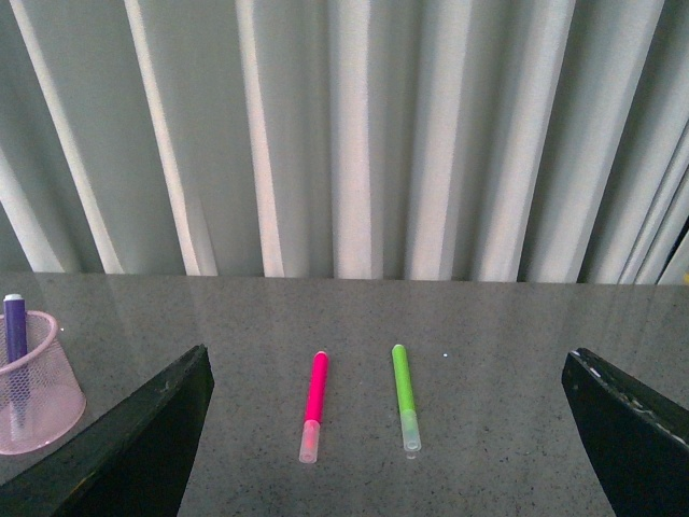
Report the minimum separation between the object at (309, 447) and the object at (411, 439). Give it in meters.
0.072 m

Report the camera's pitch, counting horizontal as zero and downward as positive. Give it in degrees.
28°

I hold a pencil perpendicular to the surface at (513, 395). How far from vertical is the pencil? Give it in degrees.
0°

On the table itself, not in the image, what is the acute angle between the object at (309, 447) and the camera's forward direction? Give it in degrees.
3°

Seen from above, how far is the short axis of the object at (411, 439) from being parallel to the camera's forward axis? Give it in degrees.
89°

